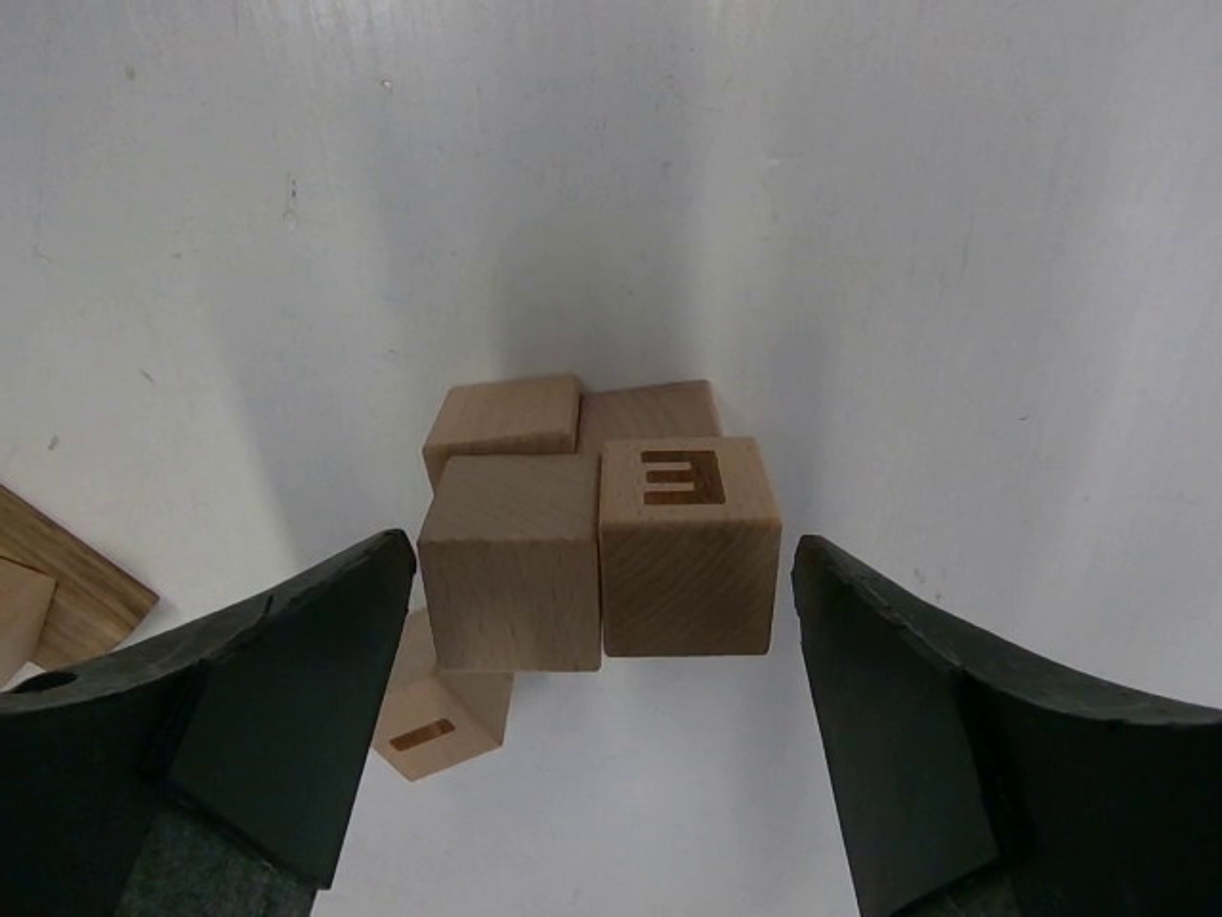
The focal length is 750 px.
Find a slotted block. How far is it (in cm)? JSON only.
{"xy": [524, 415], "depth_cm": 15.7}
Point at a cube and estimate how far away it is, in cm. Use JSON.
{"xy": [680, 409], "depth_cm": 16.5}
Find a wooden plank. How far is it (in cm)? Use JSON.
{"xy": [100, 602], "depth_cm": 18.9}
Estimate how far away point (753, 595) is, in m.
0.13
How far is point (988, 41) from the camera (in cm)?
13.8
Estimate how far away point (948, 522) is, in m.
0.19
